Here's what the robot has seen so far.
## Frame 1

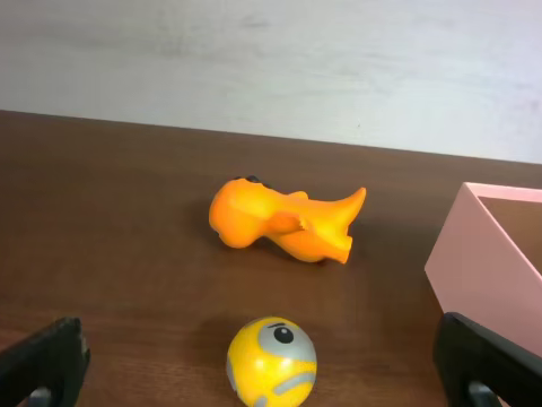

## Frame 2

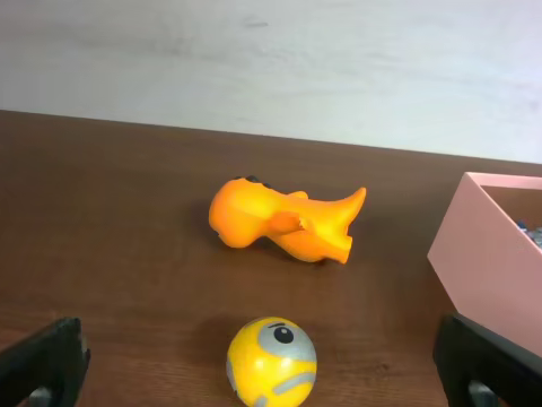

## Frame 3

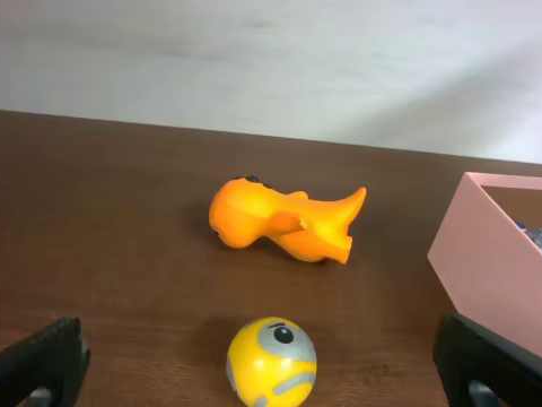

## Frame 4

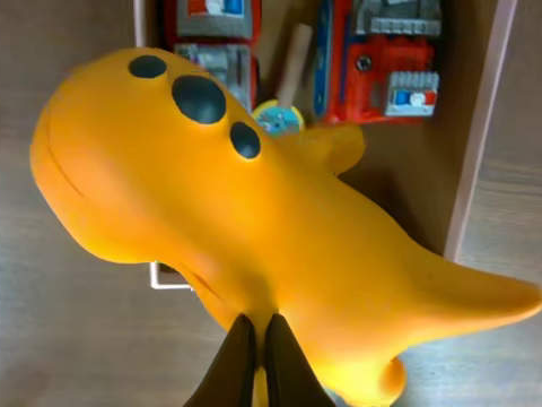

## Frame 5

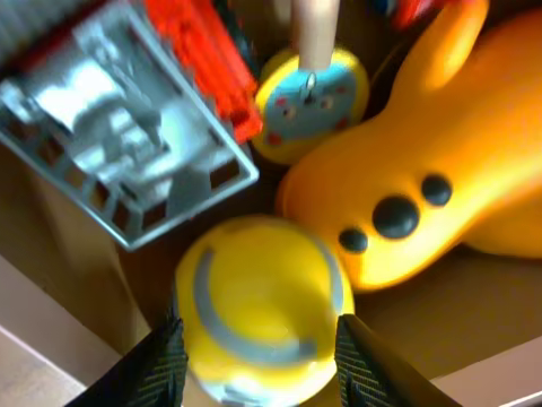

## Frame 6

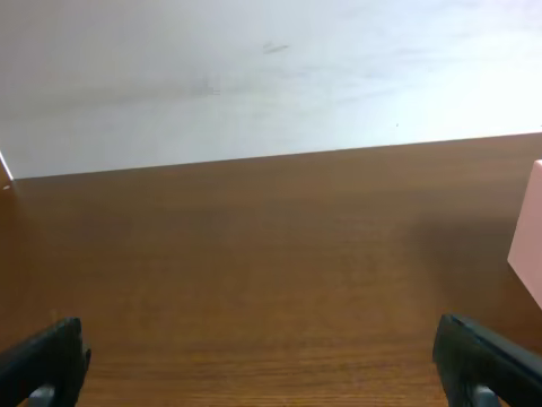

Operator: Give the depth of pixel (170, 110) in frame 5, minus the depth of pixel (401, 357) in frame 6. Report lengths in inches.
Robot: -7.8 inches
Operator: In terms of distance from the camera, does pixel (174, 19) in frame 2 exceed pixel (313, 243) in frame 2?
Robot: Yes
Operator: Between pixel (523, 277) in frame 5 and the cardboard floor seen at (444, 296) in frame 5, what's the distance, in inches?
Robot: 1.0 inches
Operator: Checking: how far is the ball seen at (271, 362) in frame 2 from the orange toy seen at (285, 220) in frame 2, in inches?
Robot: 5.3 inches
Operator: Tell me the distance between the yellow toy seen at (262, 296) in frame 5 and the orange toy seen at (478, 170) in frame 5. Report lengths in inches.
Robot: 2.9 inches
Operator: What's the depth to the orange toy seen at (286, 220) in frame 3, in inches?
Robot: 13.0 inches
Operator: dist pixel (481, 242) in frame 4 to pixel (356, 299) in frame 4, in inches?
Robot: 12.2 inches
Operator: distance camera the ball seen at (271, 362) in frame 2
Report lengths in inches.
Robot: 8.5 inches
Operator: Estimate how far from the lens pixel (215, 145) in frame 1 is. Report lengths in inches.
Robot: 22.4 inches
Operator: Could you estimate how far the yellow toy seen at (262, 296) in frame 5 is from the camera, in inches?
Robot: 3.7 inches
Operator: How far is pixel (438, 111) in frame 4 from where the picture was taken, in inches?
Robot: 9.6 inches
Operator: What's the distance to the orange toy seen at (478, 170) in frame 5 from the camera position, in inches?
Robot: 4.3 inches
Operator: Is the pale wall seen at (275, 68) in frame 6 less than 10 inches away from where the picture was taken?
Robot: No
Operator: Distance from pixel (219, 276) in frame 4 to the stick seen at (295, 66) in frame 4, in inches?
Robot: 8.0 inches
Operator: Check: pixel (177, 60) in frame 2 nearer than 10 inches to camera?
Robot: No
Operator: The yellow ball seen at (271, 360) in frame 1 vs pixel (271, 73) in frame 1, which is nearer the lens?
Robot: The yellow ball seen at (271, 360) in frame 1
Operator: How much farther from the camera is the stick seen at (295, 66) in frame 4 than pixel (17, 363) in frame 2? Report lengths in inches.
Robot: 7.6 inches
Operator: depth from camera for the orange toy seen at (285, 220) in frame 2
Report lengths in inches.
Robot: 12.9 inches
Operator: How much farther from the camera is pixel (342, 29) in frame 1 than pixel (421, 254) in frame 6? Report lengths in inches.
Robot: 6.5 inches
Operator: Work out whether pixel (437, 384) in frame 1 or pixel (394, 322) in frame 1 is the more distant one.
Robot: Pixel (394, 322) in frame 1
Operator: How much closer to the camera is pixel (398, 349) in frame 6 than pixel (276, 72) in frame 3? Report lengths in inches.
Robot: 11.2 inches
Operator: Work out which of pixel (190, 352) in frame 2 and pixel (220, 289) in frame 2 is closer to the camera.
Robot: Pixel (190, 352) in frame 2
